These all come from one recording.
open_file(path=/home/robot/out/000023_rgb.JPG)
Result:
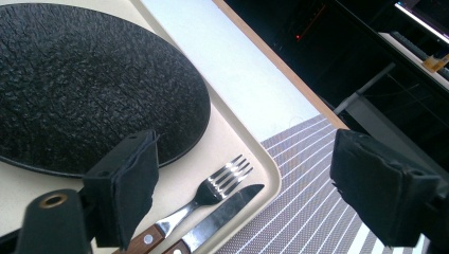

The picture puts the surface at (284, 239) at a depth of 21.9 cm.
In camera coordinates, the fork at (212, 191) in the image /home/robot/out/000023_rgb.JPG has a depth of 20.8 cm.
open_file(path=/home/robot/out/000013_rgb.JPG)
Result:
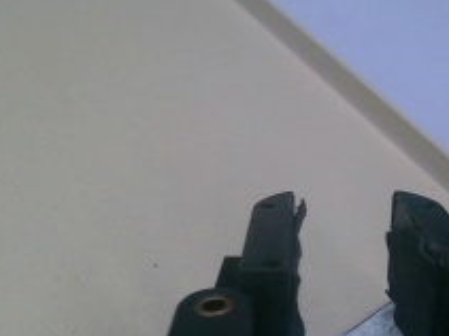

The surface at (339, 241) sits 18.8 cm from the camera.
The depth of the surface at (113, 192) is 19.9 cm.
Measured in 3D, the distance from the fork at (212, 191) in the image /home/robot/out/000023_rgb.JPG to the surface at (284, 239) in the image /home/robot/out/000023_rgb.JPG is 8.5 cm.
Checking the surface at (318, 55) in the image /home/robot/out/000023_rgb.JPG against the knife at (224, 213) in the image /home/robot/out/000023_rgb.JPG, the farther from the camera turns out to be the surface at (318, 55) in the image /home/robot/out/000023_rgb.JPG.
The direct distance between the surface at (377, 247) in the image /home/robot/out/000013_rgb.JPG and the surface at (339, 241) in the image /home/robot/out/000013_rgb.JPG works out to 1.7 cm.
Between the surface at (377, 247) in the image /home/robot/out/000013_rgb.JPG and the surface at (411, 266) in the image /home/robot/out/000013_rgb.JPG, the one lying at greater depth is the surface at (377, 247) in the image /home/robot/out/000013_rgb.JPG.
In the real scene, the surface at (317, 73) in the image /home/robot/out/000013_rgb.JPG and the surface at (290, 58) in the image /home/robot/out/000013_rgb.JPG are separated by 2.0 cm, point to point.
